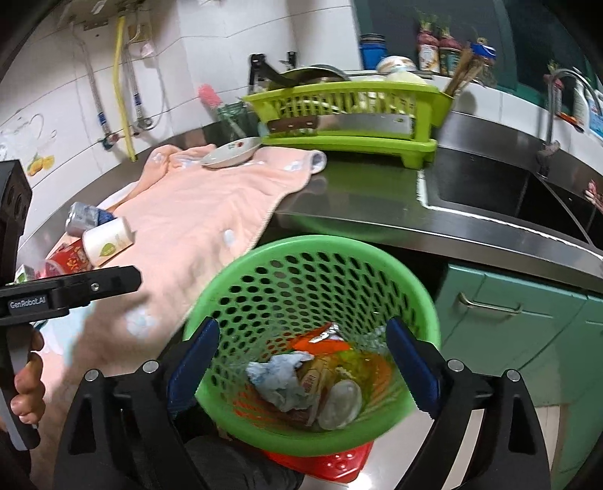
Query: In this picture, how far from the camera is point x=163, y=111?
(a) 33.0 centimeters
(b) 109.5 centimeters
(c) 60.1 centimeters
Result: c
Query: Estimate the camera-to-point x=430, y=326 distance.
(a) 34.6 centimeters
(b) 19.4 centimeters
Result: b
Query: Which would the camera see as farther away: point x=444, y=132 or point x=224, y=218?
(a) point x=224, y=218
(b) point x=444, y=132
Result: b
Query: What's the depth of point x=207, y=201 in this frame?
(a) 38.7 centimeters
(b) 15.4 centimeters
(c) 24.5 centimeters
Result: a
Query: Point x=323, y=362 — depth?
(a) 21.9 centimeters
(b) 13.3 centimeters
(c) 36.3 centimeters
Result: c
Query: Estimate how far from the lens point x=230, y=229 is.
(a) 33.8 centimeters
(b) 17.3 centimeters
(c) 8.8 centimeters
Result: a
